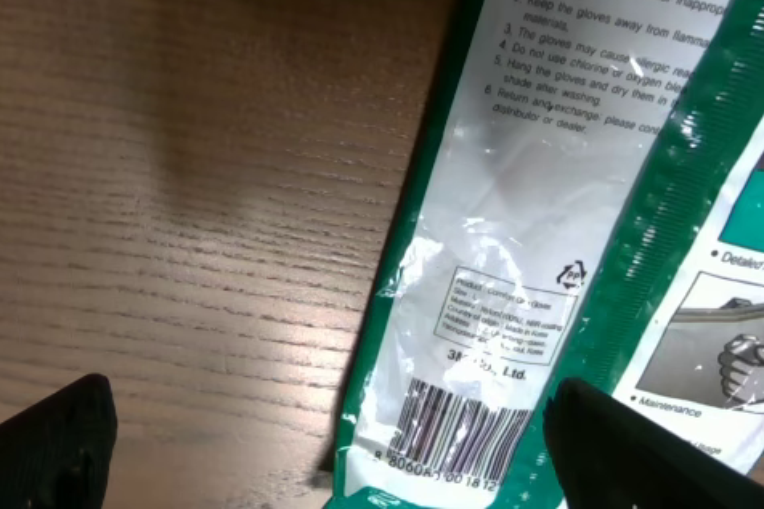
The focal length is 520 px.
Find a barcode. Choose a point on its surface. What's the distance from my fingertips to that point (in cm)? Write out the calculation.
Where the fingertips would meet: at (322, 405), depth ≈ 9.5 cm
Barcode: at (458, 437), depth ≈ 15.2 cm
Ahead = object depth - fingertip depth = 15.2 - 9.5 = 5.7 cm
Right of the fingertips ≈ 3.9 cm
Down from the fingertips ≈ 3.0 cm
Total distance = √(ahead² + right² + down²) = √(5.7² + 3.9² + 3.0²) = 7.5 cm
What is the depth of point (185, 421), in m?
0.163
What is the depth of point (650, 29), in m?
0.114
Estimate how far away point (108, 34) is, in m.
0.124
